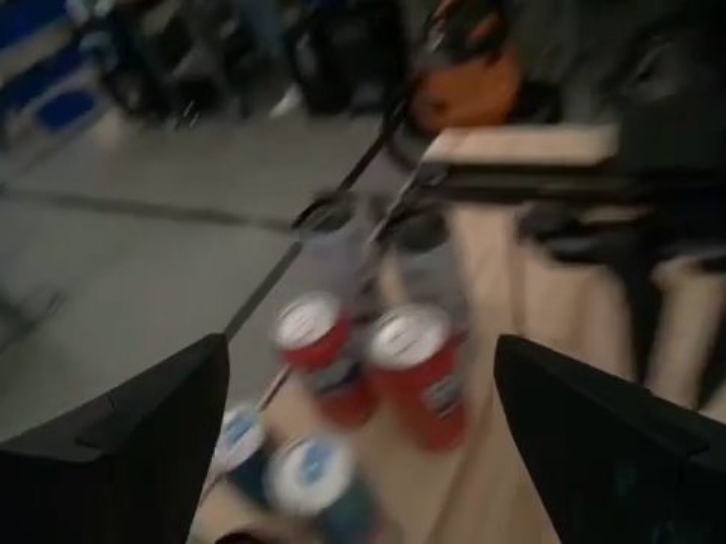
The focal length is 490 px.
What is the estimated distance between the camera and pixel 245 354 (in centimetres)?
174.8

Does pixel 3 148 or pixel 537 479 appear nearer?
pixel 537 479

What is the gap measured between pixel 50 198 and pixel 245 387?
8.720 ft

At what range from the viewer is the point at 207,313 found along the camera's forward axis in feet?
6.462

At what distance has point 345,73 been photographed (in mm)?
2912

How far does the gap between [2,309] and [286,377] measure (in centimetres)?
234.9

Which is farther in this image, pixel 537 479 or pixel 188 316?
pixel 188 316

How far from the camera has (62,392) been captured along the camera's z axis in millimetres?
1837

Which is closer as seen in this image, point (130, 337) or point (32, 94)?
point (130, 337)

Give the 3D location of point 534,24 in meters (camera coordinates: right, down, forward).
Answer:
(0.848, -1.229, 2.495)

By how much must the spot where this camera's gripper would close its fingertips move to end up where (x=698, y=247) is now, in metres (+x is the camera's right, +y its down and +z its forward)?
(0.159, -0.032, 0.137)

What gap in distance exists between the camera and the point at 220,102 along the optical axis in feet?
12.033

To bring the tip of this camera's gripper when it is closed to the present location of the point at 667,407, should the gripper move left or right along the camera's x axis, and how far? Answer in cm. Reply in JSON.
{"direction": "right", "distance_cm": 4.3}

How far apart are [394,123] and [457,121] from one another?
0.462 metres

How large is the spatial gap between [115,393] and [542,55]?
9.450 ft

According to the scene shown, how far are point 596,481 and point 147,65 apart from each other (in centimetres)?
389.4

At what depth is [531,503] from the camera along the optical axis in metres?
0.406

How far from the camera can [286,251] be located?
2.148 metres

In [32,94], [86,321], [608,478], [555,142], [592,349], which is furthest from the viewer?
[32,94]

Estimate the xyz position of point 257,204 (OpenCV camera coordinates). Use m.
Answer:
(-0.546, -0.347, 2.504)

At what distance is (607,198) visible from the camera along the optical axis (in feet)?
2.089

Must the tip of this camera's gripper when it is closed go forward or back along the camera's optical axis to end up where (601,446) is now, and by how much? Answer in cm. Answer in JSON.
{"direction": "back", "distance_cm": 3.4}

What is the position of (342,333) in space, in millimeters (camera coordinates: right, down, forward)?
(-17, 48, 384)

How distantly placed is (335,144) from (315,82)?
52.3cm

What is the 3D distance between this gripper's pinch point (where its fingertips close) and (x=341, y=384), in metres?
0.302

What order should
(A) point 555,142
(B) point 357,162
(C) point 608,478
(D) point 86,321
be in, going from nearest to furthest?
(C) point 608,478
(A) point 555,142
(D) point 86,321
(B) point 357,162

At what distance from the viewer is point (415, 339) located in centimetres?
34.4
